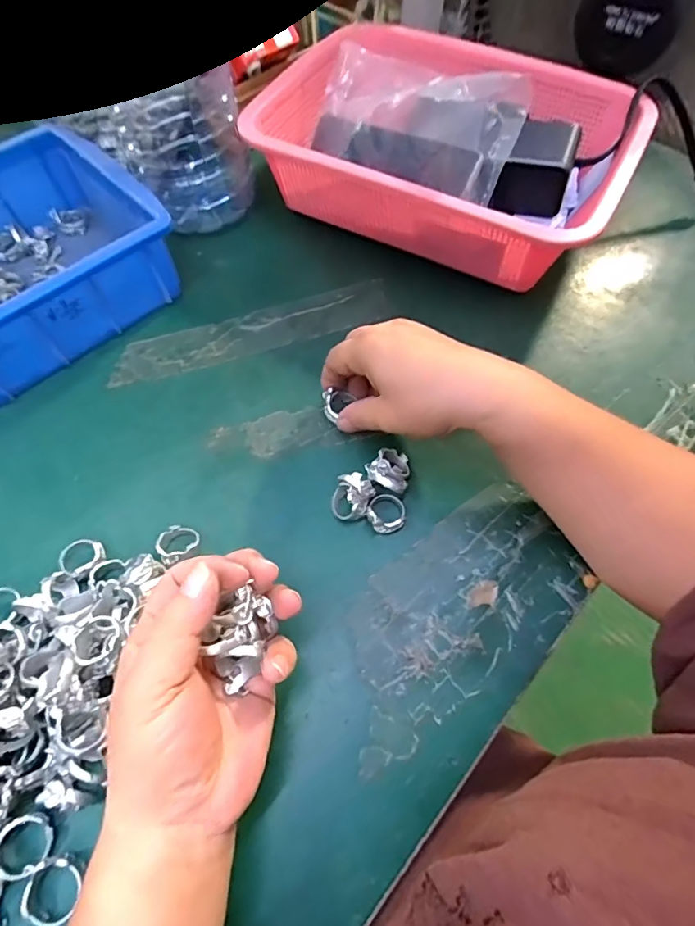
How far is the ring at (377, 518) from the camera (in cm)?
31.8
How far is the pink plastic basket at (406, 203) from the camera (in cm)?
43.1
